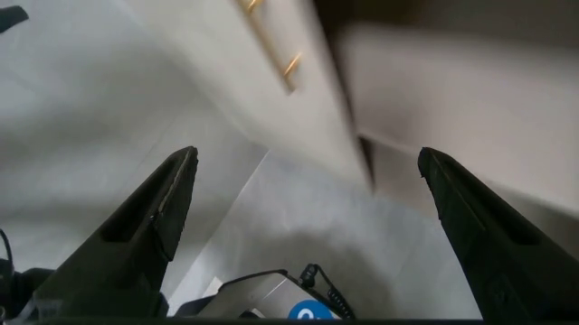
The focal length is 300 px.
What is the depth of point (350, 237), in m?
0.87
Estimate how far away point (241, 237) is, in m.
0.99
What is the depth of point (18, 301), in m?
0.42
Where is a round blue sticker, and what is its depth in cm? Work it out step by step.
Pixel: (310, 310)
Endpoints: (291, 309), (328, 309)
Size in the image = 328 - 291 = 37 px
Actual size ≈ 7.6 cm
Depth = focal length × actual size / size in the image = 300 × 7.6 / 37 = 61.6 cm
